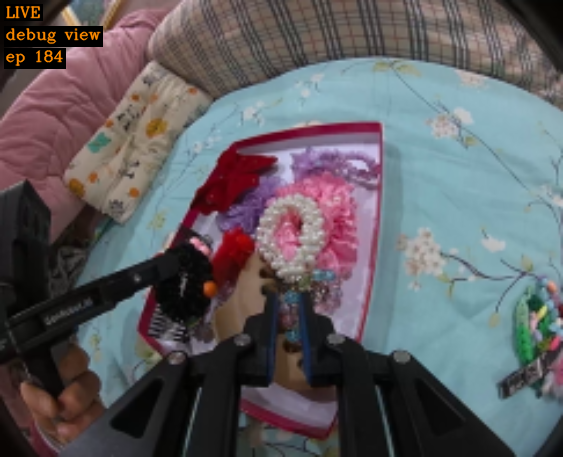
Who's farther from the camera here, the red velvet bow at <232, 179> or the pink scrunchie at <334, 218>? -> the red velvet bow
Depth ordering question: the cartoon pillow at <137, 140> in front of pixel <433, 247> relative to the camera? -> no
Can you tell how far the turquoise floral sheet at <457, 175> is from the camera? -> approximately 162mm
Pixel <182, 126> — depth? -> approximately 466mm
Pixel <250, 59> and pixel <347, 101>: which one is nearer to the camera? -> pixel <347, 101>
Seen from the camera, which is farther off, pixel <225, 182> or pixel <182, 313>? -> pixel <225, 182>
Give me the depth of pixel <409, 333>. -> approximately 123mm
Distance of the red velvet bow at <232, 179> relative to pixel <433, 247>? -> approximately 207mm
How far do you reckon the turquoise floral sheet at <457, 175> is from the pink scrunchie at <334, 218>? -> approximately 148mm
